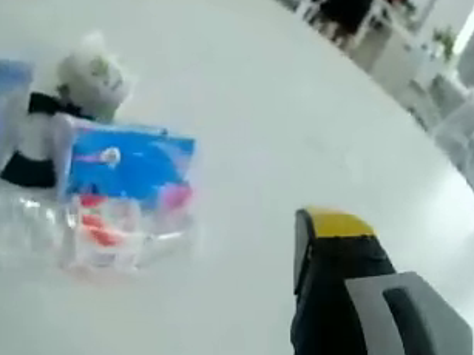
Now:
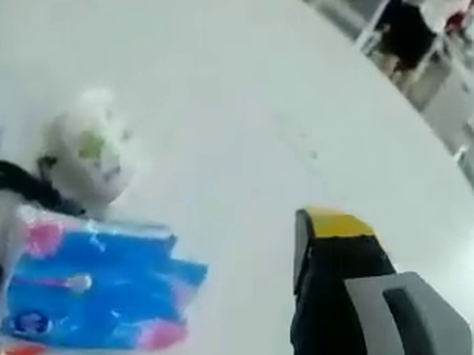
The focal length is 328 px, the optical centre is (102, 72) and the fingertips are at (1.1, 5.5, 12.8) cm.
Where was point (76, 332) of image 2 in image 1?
[118, 191]
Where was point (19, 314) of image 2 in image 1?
[76, 185]
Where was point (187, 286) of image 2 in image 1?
[183, 155]
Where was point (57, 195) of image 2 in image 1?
[78, 108]
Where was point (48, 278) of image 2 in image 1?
[90, 158]
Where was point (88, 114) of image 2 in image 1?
[93, 50]
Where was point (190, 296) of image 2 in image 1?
[187, 162]
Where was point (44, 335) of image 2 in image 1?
[97, 194]
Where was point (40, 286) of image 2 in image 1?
[86, 163]
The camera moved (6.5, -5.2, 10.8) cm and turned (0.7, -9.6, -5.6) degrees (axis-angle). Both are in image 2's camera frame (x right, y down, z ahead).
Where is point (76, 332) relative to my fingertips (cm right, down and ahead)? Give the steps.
In image 1: (118, 191)
Lens distortion: too large to triangulate
Estimated depth ≈ 15.5 cm
Right of the camera ≈ -1.6 cm
Down from the camera ≈ 16.1 cm
Offset = (right, down, depth) - fingertips = (-1.6, 16.1, 15.5) - (1.1, 5.5, 12.8) = (-2.7, 10.6, 2.7) cm
Between the fingers? no
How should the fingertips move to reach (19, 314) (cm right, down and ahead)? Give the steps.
In image 1: (76, 185)
Lens distortion: too large to triangulate
Estimated depth ≈ 15.5 cm
Right of the camera ≈ -5.0 cm
Down from the camera ≈ 14.7 cm
Offset = (right, down, depth) - fingertips = (-5.0, 14.7, 15.5) - (1.1, 5.5, 12.8) = (-6.1, 9.2, 2.7) cm
Between the fingers? no
